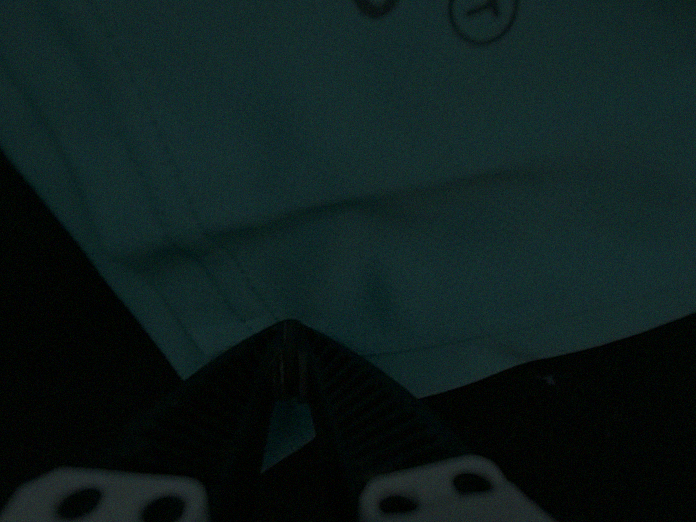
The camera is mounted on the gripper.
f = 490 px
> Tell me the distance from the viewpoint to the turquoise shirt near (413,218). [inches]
4.7
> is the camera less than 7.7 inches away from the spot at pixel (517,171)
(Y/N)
Y
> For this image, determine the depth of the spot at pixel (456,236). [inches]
4.8
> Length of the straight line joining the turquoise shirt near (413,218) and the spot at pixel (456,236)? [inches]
0.5
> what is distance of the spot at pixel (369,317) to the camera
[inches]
4.9
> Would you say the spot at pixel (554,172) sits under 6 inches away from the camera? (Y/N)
Y
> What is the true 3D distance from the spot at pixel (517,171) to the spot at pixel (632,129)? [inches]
1.1
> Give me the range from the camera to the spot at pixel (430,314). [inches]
4.8
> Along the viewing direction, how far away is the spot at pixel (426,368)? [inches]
5.0
